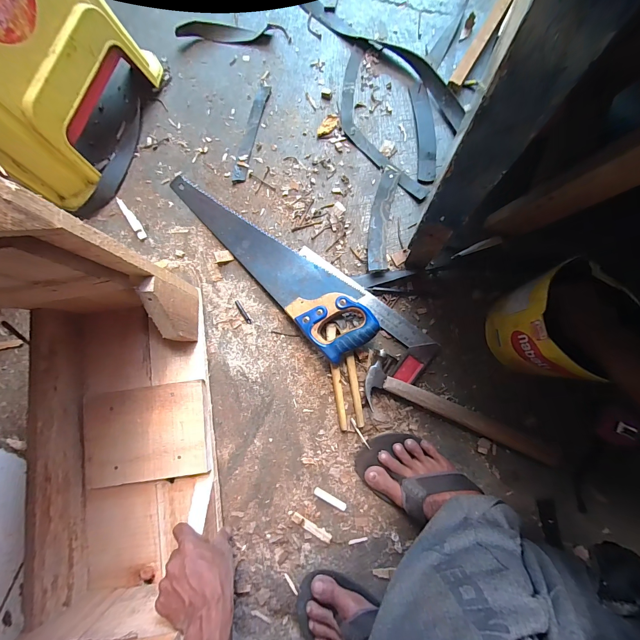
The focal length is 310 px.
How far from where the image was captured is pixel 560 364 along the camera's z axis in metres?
0.406

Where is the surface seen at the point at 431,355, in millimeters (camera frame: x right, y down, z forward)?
(192, 62, 540)

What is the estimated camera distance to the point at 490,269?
555 millimetres

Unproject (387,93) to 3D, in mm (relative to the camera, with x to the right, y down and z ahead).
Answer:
(133, -447, 618)

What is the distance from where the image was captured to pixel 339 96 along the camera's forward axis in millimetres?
622

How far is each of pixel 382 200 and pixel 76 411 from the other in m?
0.647

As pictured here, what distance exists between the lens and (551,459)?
0.506 m

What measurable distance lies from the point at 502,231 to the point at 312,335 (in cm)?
37.1

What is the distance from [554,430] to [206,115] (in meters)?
0.867

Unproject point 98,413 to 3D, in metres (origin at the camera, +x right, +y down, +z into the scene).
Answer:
(-0.370, 0.157, 0.524)

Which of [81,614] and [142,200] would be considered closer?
[81,614]

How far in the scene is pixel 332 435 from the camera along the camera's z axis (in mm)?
541

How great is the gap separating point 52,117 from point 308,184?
418 mm

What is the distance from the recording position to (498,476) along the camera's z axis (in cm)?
51.4

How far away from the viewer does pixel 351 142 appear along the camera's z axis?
0.606m

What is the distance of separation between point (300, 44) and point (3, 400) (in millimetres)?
907

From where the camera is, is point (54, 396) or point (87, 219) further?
point (87, 219)

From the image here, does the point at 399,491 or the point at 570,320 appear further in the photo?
the point at 399,491

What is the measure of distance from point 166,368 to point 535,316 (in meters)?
0.580

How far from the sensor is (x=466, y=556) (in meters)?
0.258

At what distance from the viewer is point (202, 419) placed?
0.512 m

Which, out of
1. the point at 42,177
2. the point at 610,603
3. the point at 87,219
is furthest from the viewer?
the point at 87,219

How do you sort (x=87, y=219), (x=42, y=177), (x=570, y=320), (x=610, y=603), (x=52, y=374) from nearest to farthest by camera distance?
1. (x=610, y=603)
2. (x=570, y=320)
3. (x=52, y=374)
4. (x=42, y=177)
5. (x=87, y=219)
